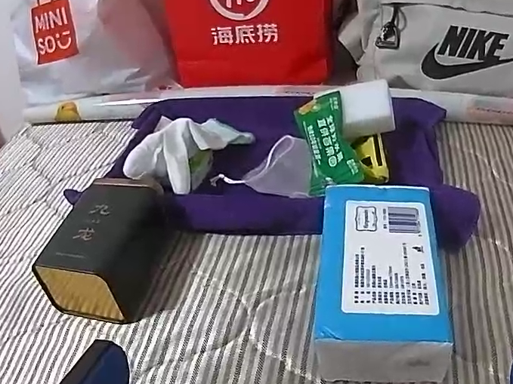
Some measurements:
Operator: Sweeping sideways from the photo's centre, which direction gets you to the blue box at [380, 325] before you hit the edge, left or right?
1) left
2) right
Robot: 2)
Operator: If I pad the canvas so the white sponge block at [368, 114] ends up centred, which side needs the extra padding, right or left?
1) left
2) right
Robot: 2)
